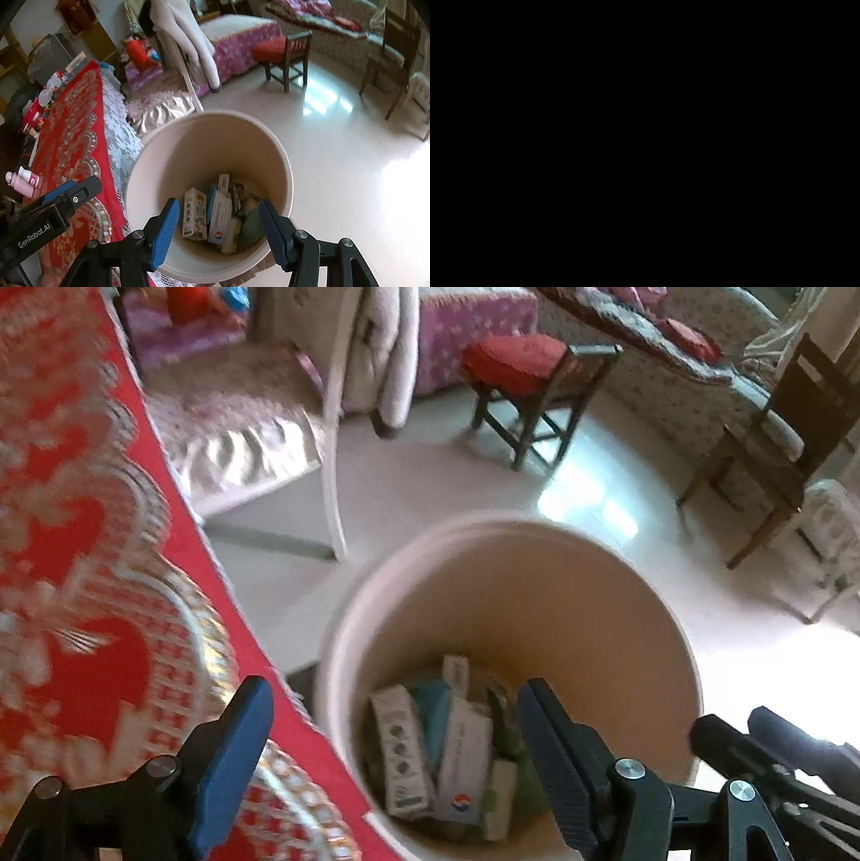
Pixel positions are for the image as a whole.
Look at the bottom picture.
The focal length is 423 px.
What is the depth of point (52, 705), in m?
0.152
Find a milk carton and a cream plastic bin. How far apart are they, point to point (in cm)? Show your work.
Milk carton: at (401, 761), depth ≈ 33.6 cm
Cream plastic bin: at (661, 628), depth ≈ 27.0 cm
Offset in the image plane ≈ 22.8 cm
Depth offset = 33.6 - 27.0 = 6.6 cm
Distance = √(offset in the image plane² + depth offset²) = √(22.8² + 6.6²) = 23.7 cm
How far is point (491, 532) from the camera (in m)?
0.297
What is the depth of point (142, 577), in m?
0.196
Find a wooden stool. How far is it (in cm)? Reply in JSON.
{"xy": [538, 388], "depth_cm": 110.3}
